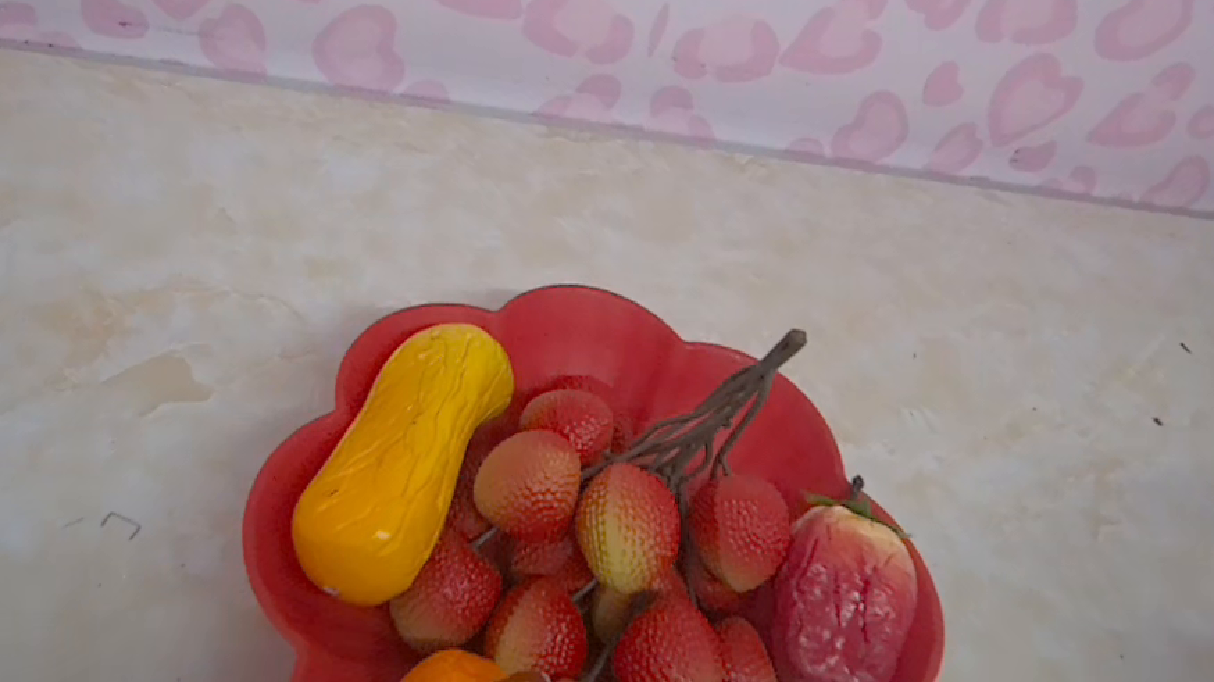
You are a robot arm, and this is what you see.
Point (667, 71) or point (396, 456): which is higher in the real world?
point (396, 456)
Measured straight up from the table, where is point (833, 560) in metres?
0.069
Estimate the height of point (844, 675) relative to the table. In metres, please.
0.053
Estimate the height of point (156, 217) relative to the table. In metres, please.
0.000
